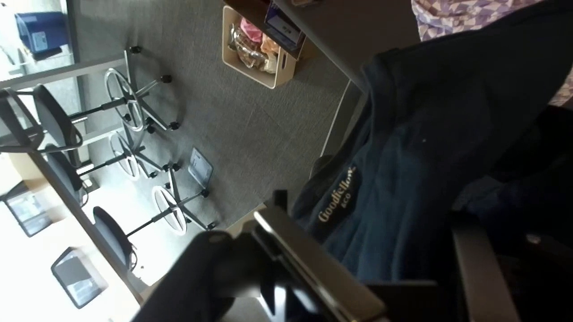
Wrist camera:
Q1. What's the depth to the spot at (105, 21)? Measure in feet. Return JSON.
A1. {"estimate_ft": 9.4}

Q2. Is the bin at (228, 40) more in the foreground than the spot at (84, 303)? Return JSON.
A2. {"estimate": true}

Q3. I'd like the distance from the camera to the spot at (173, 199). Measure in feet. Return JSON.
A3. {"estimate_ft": 10.1}

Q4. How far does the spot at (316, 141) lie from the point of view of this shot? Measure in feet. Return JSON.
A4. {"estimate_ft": 6.0}

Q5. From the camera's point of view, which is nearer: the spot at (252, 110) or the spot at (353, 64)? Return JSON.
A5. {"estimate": "spot at (353, 64)"}

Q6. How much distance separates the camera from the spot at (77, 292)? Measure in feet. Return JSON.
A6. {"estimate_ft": 8.6}

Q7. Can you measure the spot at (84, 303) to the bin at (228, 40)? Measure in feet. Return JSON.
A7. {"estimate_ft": 7.7}

